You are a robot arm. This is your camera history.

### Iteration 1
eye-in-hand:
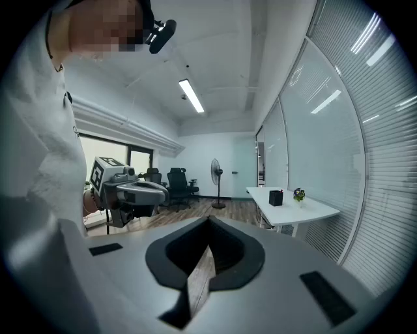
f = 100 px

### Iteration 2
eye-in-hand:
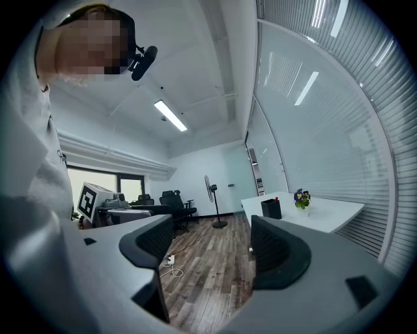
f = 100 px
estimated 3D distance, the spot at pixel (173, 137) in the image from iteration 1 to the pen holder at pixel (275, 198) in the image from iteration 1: 3.92 m
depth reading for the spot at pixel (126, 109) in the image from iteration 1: 1.75 m
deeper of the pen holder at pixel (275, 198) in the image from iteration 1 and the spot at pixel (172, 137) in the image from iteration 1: the spot at pixel (172, 137) in the image from iteration 1
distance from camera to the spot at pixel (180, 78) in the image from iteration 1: 1.85 m
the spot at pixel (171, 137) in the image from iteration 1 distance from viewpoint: 3.60 m
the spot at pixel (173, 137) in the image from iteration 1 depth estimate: 3.76 m
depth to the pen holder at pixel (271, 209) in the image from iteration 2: 0.49 m
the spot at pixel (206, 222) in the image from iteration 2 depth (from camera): 2.86 m
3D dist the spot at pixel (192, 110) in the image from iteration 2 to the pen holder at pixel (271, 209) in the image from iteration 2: 3.24 m
